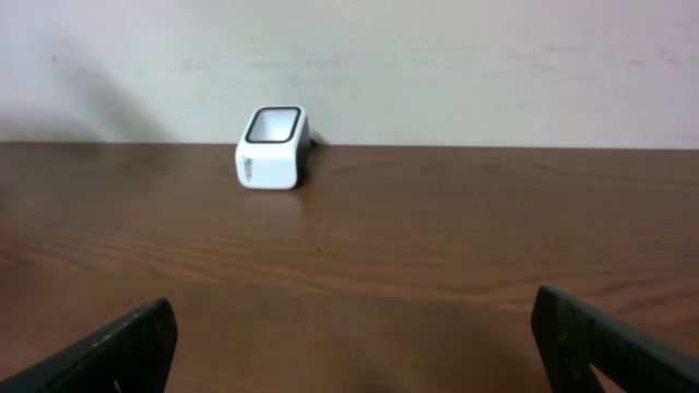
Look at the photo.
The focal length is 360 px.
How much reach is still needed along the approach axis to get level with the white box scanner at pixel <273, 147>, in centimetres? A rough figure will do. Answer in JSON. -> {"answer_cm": 38}
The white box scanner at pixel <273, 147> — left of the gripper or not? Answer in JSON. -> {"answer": true}
